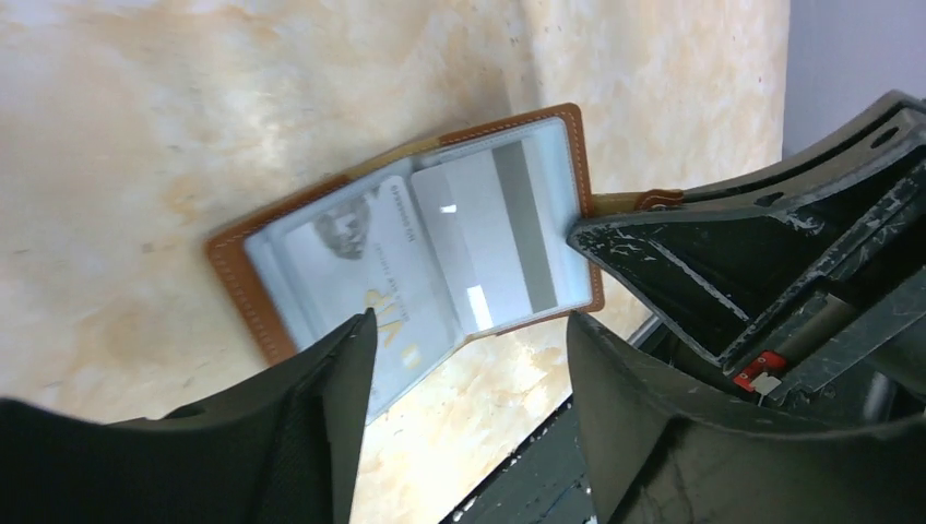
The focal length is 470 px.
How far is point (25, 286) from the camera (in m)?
0.128
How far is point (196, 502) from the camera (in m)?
0.057
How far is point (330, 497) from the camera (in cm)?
10.0
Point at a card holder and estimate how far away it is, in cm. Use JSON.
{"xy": [441, 221], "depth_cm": 20.0}
